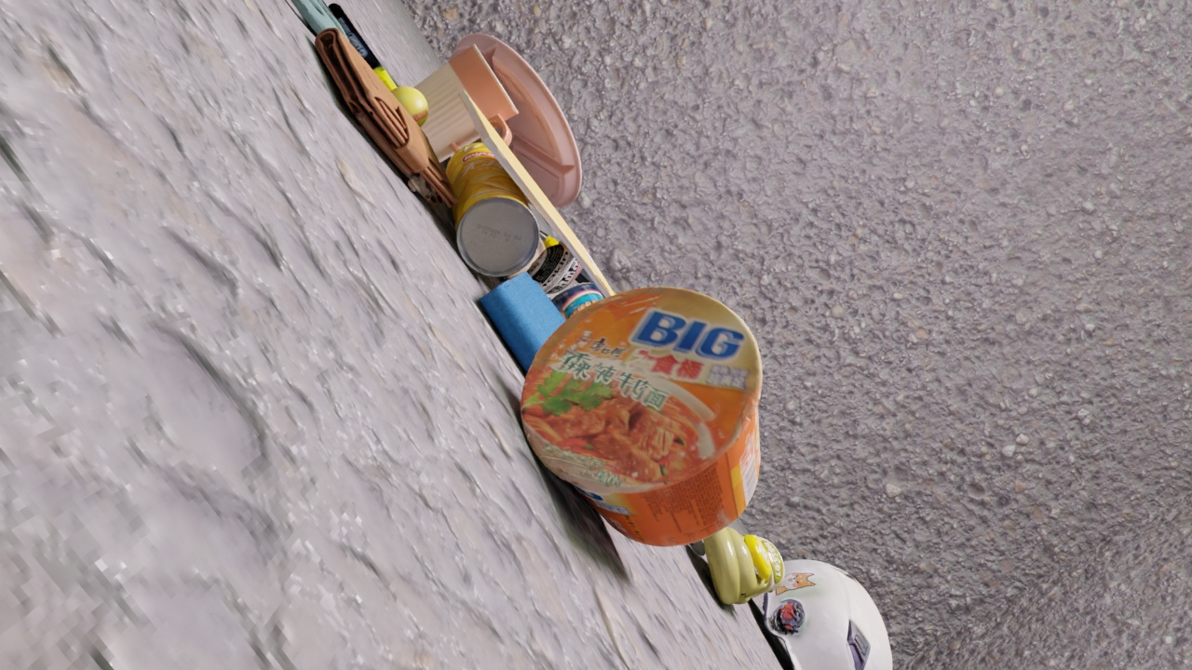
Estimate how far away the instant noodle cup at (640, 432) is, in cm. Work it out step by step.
Opposite edges: (653, 286), (653, 545)
True span across the view: about 16.9 cm
Span in the image = 545 - 286 = 259 px
Focal length: about 850 px
Distance = focal length * true span / span in the image = 850 * 16.9 / 259 = 55.5 cm
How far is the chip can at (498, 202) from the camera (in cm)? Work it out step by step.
Opposite edges: (463, 146), (511, 277)
True span across the view: about 12.9 cm
Span in the image = sqrt((511 - 463)^2 + (277 - 146)^2) = 140 px
Distance = focal length * true span / span in the image = 850 * 12.9 / 140 = 78.3 cm
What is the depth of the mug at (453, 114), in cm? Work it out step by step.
Opposite edges: (422, 129), (498, 79)
True span across the view: about 9.7 cm
Span in the image = sqrt((498 - 422)^2 + (129 - 79)^2) = 91 px
Distance = focal length * true span / span in the image = 850 * 9.7 / 91 = 90.6 cm
